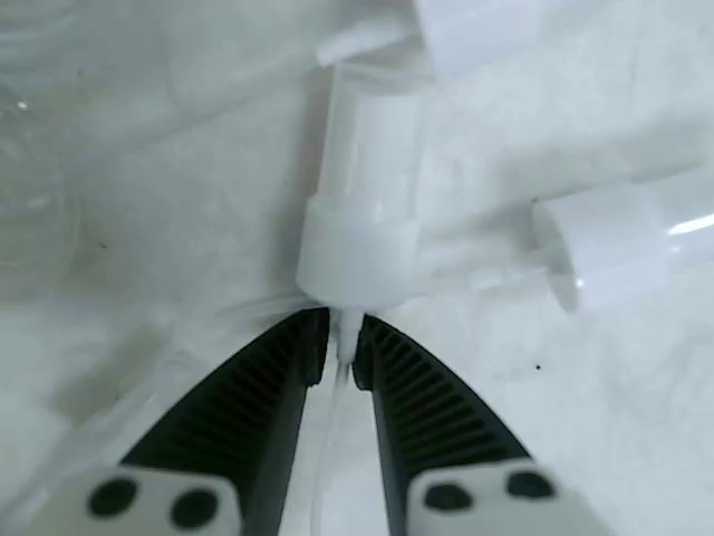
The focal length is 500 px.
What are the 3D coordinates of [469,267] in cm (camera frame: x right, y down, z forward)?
(2.3, 0.0, 11.6)

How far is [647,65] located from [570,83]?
0.015 m

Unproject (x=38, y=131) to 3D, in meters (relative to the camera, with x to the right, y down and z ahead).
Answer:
(-0.069, -0.029, 0.105)

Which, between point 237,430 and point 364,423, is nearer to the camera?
point 237,430

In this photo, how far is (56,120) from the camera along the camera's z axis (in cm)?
10.4

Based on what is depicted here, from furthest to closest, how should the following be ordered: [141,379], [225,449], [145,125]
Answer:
[141,379]
[145,125]
[225,449]

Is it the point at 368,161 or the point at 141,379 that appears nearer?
the point at 368,161

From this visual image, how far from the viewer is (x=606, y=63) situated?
0.326 ft

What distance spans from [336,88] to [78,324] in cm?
8.4

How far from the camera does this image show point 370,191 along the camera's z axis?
97mm

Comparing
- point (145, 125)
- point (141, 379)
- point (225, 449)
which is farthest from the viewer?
point (141, 379)

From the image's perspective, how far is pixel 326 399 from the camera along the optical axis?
0.130 m

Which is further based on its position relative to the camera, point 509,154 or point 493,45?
point 509,154

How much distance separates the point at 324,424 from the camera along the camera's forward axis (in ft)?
0.434

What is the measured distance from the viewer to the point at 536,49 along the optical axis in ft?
0.323

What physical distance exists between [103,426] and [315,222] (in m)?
0.086

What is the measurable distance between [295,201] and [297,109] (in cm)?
1.9

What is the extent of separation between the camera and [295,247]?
0.115 meters

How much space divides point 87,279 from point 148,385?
3.1cm

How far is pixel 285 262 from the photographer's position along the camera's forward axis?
0.116 m

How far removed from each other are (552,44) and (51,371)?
138mm

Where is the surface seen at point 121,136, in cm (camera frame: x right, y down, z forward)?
(-5.2, -2.7, 10.6)

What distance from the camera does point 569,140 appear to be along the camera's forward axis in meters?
0.105
